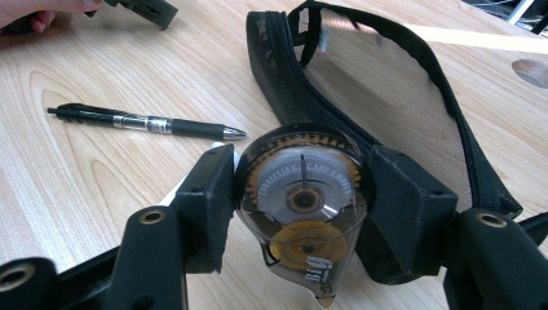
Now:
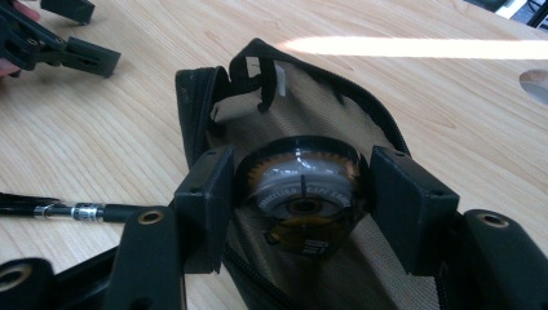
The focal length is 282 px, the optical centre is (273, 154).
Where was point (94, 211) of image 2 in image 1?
[164, 123]
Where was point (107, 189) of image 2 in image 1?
[170, 112]
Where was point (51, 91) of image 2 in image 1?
[113, 35]
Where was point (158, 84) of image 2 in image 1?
[208, 39]
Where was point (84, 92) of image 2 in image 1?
[143, 39]
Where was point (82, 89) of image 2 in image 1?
[140, 37]
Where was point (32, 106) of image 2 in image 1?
[98, 45]
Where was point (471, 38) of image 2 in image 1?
[472, 31]
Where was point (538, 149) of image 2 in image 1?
[525, 115]
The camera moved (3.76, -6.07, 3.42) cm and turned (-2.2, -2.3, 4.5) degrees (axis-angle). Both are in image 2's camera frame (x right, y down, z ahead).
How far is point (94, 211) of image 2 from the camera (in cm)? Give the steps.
Same point in image 1: (164, 123)
Lens distortion: small
Without the rotation = (164, 123) rotated by (2.2, 2.3, -4.5) degrees = (174, 121)
Parallax in y = 121 - 211 = -90 px
Pixels from centre = 121 - 154 = -33 px
Depth = (focal length * move down - pixels from centre * move ahead) / parallax = (282 * (-6.07) - (-33) * 3.42) / (-90) = (-1711.74 - (-112.86)) / (-90) = -1598.88 / (-90) = 17.8 cm
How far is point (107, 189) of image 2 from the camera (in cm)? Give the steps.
Same point in image 1: (170, 112)
Lens distortion: small
Without the rotation = (170, 112) rotated by (2.2, 2.3, -4.5) degrees = (179, 109)
Parallax in y = 109 - 189 = -80 px
Pixels from centre = 109 - 154 = -45 px
Depth = (focal length * move down - pixels from centre * move ahead) / parallax = (282 * (-6.07) - (-45) * 3.42) / (-80) = (-1711.74 - (-153.9)) / (-80) = -1557.84 / (-80) = 19.5 cm
